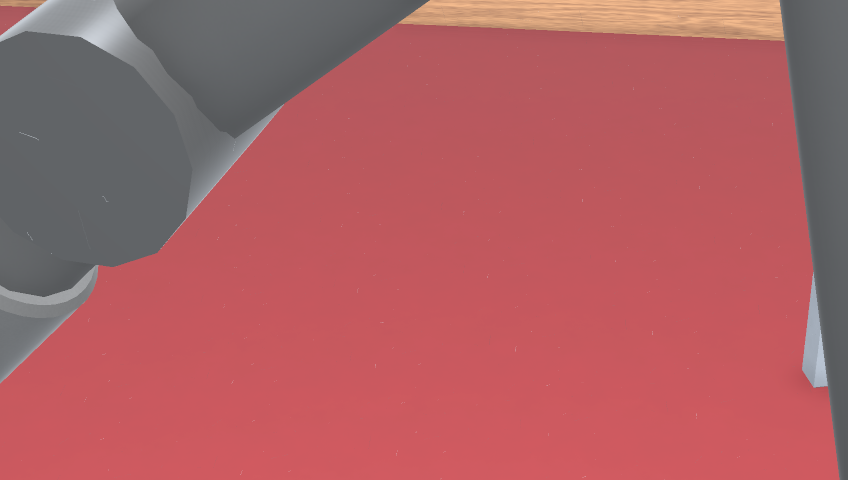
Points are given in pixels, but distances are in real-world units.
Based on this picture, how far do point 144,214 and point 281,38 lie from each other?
6.9cm

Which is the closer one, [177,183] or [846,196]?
[846,196]

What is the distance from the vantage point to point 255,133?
0.484 meters

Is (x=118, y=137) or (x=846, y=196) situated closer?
(x=846, y=196)

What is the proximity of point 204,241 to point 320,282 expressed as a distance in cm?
23.9

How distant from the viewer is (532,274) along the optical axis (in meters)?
2.420

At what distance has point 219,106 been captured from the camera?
439mm

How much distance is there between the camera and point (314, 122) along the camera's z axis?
2.906m

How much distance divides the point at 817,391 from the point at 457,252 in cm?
62.7

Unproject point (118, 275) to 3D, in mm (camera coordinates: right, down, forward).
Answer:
(-481, 56, 2452)

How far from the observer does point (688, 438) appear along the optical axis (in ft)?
6.744

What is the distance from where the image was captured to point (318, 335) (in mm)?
2290

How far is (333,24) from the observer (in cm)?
41.3

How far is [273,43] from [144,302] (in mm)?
2007

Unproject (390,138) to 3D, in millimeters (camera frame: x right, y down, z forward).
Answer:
(-61, -185, 2840)

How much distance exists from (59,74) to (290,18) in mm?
69

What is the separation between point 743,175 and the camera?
268.0 centimetres

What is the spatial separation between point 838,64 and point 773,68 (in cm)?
276.8

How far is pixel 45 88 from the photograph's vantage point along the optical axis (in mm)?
434

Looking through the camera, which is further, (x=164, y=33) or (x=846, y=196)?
(x=164, y=33)

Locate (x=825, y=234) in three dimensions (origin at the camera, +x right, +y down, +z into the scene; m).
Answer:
(0.103, -0.001, 0.399)
